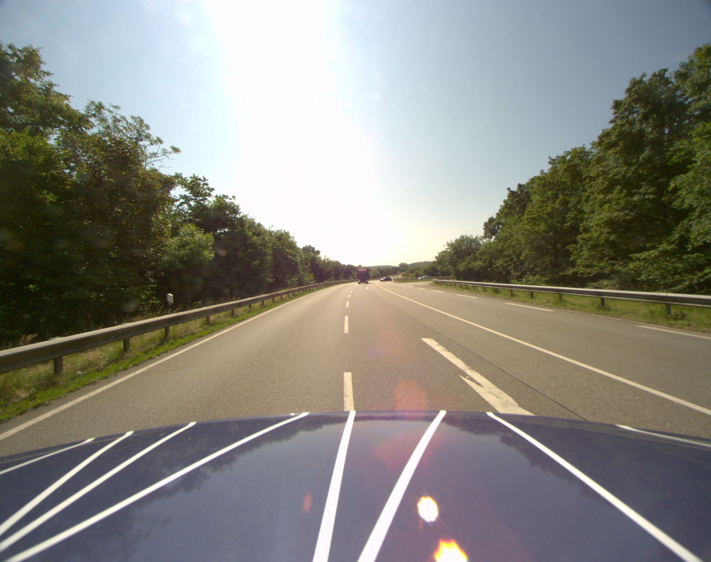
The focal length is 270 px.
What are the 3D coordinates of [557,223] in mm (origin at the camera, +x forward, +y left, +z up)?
(27447, -20560, 5925)

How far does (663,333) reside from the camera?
670 centimetres

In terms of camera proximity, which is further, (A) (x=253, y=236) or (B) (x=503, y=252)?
(B) (x=503, y=252)

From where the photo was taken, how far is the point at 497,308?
1193cm

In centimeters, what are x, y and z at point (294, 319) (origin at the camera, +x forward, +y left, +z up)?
(1047, 241, -150)

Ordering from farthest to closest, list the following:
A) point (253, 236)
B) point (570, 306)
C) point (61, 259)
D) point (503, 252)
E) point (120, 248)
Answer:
point (503, 252), point (253, 236), point (570, 306), point (120, 248), point (61, 259)

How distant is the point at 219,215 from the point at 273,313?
10477 mm

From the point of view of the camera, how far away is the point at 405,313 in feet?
36.6

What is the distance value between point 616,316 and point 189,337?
43.3 feet

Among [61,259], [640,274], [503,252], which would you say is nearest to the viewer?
[61,259]

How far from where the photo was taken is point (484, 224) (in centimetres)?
5703

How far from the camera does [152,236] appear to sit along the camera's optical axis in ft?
34.8

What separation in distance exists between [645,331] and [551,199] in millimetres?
27204

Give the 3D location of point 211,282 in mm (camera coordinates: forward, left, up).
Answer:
(16080, 8748, -87)

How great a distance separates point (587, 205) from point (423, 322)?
2330 cm

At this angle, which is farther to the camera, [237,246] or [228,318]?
[237,246]

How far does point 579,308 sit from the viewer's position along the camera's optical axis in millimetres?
10585

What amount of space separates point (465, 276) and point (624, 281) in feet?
107

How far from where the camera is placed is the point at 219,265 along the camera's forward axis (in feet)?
64.1

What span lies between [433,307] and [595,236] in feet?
43.8

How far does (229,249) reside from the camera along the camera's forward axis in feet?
62.7

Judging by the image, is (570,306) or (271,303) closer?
(570,306)

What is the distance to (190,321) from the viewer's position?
756 cm
